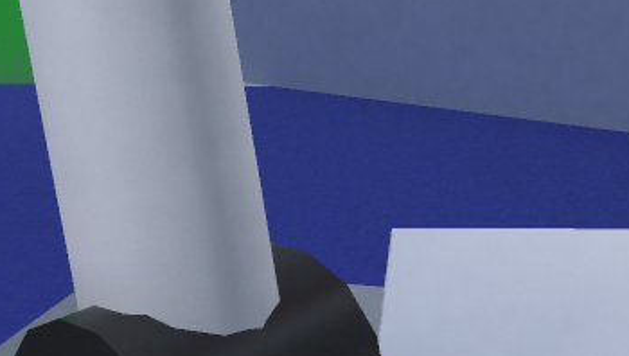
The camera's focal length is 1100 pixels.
[request] Could you check which is nearer to the camera, the point at (451, 234) or the point at (459, 355)?
[reply] the point at (459, 355)
[request] Tell which is farther away: the point at (70, 252) or the point at (520, 355).
[reply] the point at (520, 355)
[request] Please tell me the depth of the point at (144, 139) as seen from the camera.
[reply] around 0.263 m
[request] Figure out whether the point at (47, 58) or the point at (292, 223) is nearer the camera.
[reply] the point at (47, 58)
[request] I'd like to know the distance between the point at (520, 355) and the point at (70, 252).
[reply] around 0.181 m
